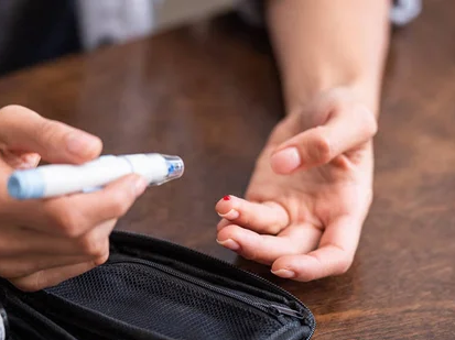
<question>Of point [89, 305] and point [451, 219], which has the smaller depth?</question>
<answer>That's point [89, 305].</answer>
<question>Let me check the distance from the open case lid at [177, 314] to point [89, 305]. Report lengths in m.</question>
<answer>Roughly 0.046 m in a straight line.</answer>
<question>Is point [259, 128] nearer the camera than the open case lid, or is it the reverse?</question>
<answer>The closer one is the open case lid.</answer>
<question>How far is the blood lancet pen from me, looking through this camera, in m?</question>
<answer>0.570 m, roughly.</answer>
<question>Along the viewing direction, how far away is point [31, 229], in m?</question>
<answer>Point [31, 229] sits about 0.579 m away.</answer>
